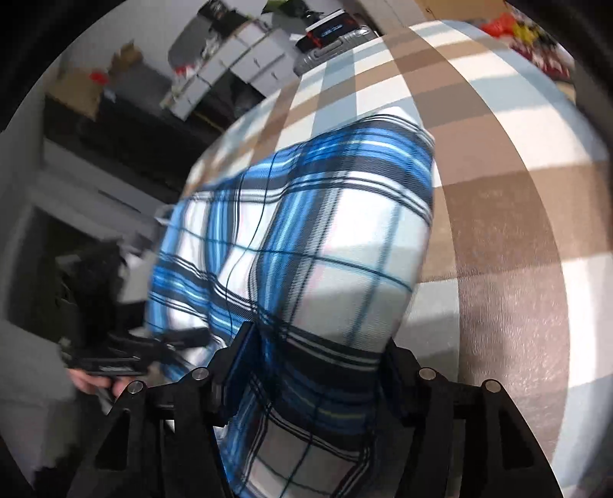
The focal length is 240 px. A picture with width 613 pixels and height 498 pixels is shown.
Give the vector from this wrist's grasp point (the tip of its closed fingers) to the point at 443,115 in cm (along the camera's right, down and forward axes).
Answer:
(10.7, -16.4, 2.1)

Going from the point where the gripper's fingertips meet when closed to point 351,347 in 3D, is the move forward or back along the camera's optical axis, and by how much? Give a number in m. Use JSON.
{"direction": "back", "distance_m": 0.037}

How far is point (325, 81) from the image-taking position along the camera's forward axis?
29.6cm

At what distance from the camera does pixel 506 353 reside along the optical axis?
9.0cm

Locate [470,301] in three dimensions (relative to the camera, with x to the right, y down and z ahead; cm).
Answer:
(8.6, 2.0, 11.3)

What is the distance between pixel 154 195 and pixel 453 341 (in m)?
2.915

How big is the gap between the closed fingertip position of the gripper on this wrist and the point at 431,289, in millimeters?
71

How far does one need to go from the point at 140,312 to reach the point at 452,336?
277mm

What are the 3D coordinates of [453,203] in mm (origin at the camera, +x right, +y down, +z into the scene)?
(89, -40, 133)

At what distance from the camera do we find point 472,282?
0.114 metres

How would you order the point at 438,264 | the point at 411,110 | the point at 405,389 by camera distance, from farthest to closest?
the point at 411,110 > the point at 438,264 > the point at 405,389

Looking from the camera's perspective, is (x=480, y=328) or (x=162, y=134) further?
(x=162, y=134)

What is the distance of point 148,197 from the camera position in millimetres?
2201

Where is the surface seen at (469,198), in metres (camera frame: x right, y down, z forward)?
(0.098, -0.044, 0.126)

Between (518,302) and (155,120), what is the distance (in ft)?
6.655

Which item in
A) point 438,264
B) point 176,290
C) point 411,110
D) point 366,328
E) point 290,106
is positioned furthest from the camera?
point 290,106

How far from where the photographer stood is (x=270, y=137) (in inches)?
12.68

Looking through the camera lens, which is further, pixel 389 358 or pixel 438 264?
pixel 438 264

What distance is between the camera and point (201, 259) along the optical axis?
0.211 m

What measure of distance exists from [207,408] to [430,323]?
0.393ft

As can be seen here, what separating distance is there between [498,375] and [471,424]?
0.173ft

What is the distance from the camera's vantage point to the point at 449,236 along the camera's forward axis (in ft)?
0.427

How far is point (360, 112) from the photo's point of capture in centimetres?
21.4

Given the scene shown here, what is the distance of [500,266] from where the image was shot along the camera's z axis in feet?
0.344

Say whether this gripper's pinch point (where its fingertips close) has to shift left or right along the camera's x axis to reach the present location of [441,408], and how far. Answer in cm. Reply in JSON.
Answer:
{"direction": "right", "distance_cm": 3.8}

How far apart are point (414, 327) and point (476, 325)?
0.124ft

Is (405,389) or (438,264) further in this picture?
(438,264)
